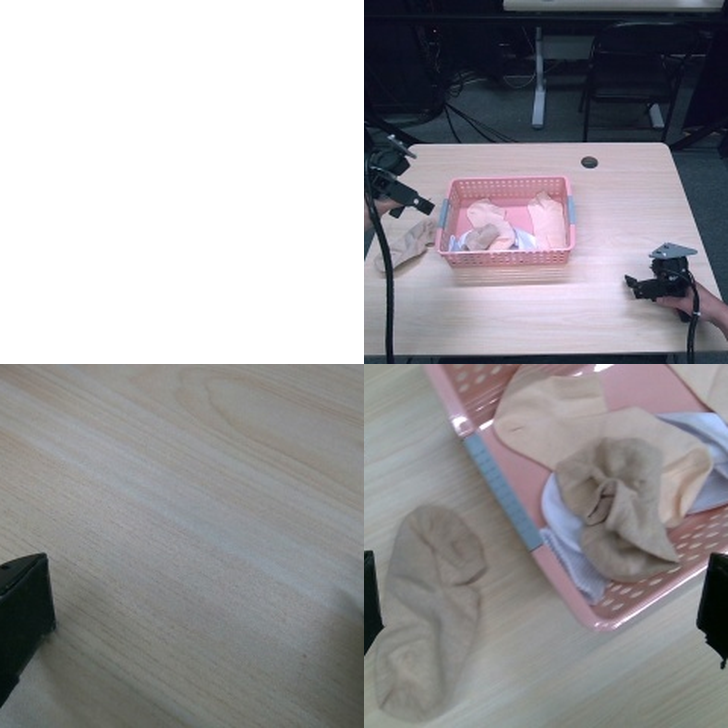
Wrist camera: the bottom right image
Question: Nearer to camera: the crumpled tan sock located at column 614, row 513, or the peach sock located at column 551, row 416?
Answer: The crumpled tan sock

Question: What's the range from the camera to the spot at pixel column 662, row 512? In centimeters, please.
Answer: 27.5 centimeters

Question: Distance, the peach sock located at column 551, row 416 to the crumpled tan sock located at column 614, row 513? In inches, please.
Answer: 4.4 inches

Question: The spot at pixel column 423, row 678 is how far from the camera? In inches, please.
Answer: 10.3 inches

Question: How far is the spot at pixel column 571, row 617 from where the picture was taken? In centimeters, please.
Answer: 28.6 centimeters

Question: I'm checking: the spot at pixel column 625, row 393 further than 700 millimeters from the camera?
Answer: No

